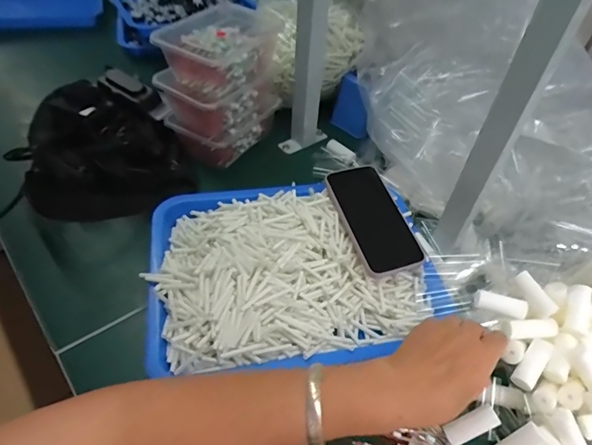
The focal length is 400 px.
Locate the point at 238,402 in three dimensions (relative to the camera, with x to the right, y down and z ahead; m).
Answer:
(-0.041, 0.131, 0.291)

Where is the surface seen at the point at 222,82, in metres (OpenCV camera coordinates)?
(-0.094, -0.180, 0.535)

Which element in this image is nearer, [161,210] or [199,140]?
[161,210]

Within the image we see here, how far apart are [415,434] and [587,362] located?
177mm

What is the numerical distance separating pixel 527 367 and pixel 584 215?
9.93 inches

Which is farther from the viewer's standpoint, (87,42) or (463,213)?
(87,42)

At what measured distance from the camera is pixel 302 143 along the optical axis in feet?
2.233

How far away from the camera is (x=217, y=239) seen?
0.456 meters

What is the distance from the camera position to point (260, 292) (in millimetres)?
416

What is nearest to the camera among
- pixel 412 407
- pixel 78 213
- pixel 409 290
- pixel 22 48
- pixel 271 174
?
pixel 412 407

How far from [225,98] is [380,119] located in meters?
0.216

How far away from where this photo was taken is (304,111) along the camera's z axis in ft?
2.039

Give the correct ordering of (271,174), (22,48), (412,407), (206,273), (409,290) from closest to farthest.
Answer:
1. (412,407)
2. (206,273)
3. (409,290)
4. (271,174)
5. (22,48)

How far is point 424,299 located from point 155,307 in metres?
0.295

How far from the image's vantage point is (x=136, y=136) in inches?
22.12

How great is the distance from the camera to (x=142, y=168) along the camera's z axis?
53.8 centimetres

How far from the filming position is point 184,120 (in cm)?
59.0

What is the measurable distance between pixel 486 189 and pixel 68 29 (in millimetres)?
764

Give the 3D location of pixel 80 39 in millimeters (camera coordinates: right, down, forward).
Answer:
(-402, -342, 798)

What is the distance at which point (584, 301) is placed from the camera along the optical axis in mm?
390

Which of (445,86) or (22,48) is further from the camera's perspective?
(22,48)

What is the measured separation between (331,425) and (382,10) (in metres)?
0.534

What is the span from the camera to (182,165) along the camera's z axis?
1.936ft
